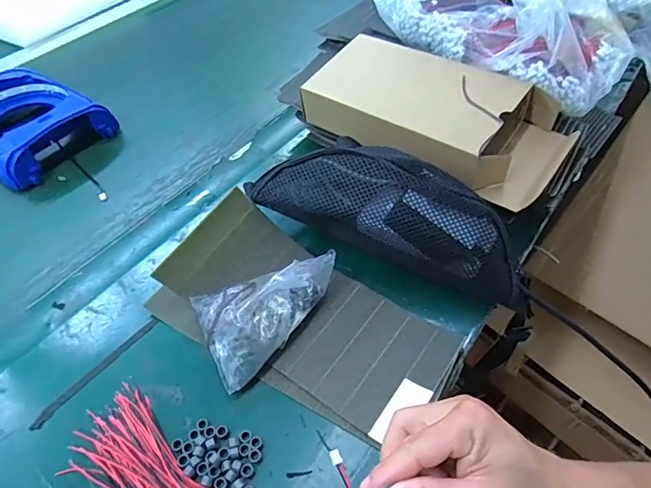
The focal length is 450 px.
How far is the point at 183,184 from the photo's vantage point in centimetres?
59.1

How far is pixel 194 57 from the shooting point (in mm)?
826

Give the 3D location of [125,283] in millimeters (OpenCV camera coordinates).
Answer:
(-219, 44, 487)

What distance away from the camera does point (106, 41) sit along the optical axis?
2.824ft

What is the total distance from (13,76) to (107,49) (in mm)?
226

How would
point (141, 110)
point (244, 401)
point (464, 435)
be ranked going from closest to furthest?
point (464, 435) → point (244, 401) → point (141, 110)

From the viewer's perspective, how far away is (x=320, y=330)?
1.406 ft

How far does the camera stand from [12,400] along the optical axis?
1.332 ft

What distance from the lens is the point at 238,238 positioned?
1.514 ft

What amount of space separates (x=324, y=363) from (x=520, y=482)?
7.79 inches

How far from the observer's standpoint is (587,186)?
789mm

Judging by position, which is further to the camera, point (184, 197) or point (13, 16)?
point (13, 16)

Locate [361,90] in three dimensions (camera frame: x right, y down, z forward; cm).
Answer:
(4.2, -17.7, 52.5)

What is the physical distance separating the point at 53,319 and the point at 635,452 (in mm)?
846

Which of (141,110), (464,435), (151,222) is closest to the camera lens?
(464,435)

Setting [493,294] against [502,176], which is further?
[502,176]

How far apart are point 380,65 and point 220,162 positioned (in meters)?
0.24

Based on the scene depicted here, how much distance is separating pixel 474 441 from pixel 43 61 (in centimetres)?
88.8

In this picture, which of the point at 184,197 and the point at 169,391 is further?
the point at 184,197

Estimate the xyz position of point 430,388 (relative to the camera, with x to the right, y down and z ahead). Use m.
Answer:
(0.090, 0.124, 0.379)

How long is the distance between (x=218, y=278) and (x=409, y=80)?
309 millimetres

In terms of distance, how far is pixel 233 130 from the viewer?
2.179 ft

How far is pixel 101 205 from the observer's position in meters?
0.57
